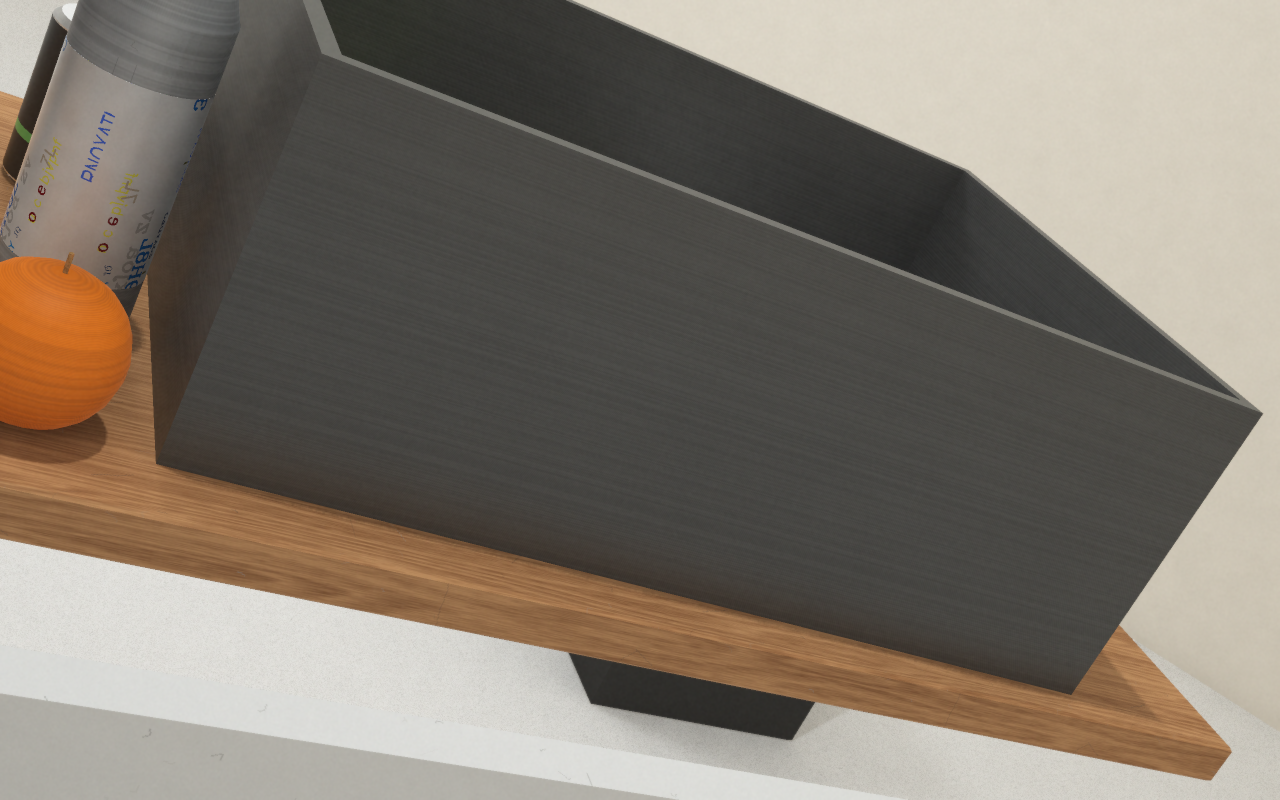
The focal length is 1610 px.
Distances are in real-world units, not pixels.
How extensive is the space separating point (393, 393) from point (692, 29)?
3.438m

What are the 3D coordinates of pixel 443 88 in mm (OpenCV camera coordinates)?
(-139, -220, 1138)

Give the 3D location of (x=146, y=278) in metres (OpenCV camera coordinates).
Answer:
(-0.294, -0.072, 0.961)

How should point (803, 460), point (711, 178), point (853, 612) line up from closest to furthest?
1. point (803, 460)
2. point (853, 612)
3. point (711, 178)

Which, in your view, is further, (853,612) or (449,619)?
(853,612)

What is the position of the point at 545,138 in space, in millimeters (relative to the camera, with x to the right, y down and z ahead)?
(-44, -123, 758)

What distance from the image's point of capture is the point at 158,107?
31.11 inches

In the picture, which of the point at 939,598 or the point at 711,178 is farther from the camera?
the point at 711,178

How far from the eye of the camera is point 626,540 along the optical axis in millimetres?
885

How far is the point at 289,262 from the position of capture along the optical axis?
75.2cm

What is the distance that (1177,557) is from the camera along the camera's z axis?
384.4 cm

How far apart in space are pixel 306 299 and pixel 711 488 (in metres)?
0.250

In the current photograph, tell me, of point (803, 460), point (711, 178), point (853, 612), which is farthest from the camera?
point (711, 178)

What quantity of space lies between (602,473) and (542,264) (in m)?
0.130

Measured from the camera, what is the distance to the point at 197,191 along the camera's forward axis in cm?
89.1

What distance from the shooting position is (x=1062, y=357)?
907mm

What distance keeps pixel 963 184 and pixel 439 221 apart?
638 mm

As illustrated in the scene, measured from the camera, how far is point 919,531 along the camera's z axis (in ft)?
3.087

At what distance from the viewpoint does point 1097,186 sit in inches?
148.57

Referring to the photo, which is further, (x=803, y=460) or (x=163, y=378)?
(x=803, y=460)

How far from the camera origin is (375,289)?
30.33 inches

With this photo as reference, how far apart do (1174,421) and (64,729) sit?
71.0cm

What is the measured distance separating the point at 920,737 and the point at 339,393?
234.9 cm
